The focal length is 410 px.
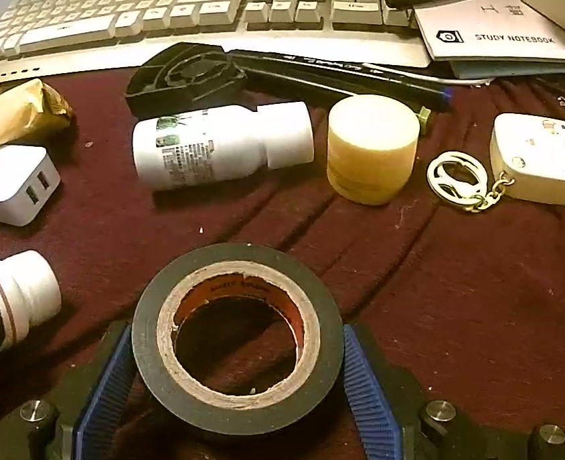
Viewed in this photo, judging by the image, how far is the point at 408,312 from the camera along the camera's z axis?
0.14 m

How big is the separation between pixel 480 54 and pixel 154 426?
25.4 cm

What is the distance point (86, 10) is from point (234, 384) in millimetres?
335

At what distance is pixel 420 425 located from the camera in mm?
75

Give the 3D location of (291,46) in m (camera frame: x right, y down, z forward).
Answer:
(0.008, -0.122, 0.258)

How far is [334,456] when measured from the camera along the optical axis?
0.11m

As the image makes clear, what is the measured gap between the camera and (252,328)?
0.14 m

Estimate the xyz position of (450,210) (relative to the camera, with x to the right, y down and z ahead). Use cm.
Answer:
(7.3, -0.8, 17.0)

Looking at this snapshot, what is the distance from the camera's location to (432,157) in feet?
0.62

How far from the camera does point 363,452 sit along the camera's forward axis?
0.11m

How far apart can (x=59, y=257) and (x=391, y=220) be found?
5.80 inches

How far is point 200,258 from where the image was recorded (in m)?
0.12

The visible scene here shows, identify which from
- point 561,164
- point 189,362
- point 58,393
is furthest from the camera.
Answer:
point 561,164

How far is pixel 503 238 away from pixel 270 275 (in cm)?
10.5

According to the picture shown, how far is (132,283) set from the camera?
0.514ft

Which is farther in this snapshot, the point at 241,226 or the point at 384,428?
the point at 241,226

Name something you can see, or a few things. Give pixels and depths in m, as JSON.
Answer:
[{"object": "black tape roll", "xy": [237, 349], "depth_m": 0.138}, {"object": "yellow jar", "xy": [371, 158], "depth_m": 0.158}]

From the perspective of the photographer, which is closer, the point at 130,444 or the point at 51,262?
the point at 130,444
